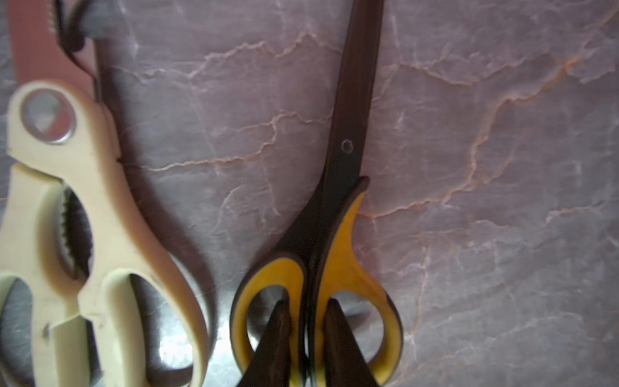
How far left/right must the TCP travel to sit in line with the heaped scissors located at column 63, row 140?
82 mm to the left
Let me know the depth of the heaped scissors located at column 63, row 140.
73 mm
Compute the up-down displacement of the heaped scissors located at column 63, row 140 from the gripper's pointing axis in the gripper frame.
70 mm up
